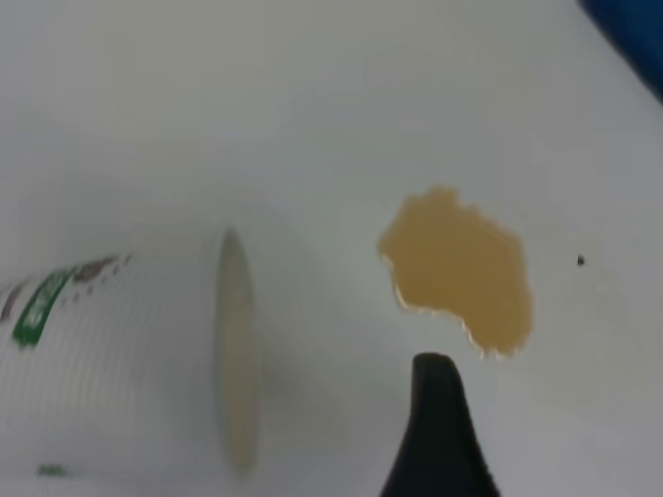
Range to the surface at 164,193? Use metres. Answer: 0.309
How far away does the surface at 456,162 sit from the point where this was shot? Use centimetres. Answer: 32.5
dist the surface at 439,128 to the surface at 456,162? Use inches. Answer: 0.8
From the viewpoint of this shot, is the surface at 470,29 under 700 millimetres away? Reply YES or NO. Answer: YES.
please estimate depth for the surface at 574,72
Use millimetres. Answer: 340
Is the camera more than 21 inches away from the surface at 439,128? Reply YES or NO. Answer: NO.
